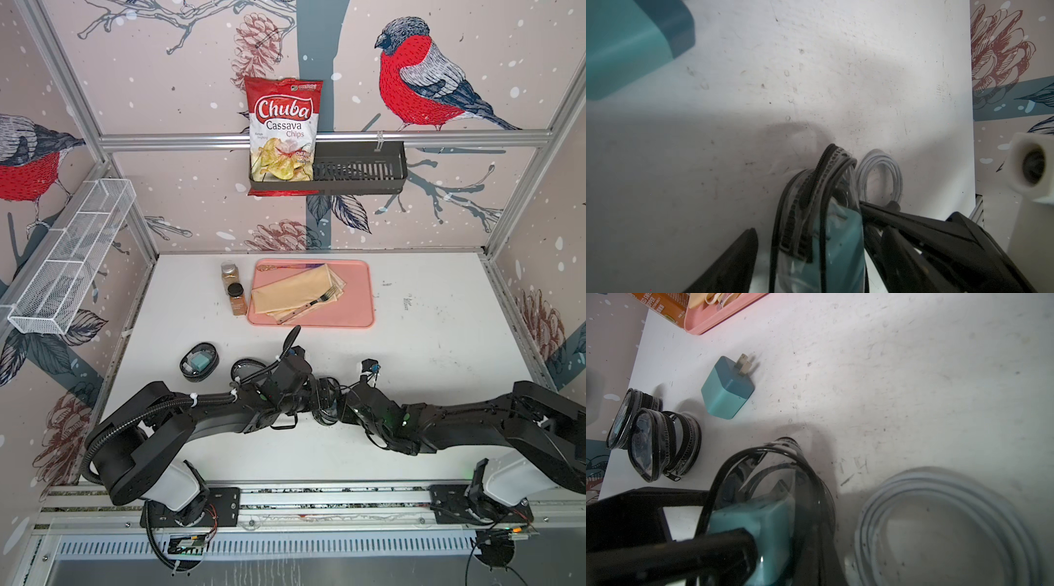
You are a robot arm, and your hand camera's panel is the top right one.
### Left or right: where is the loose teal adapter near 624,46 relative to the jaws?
Left

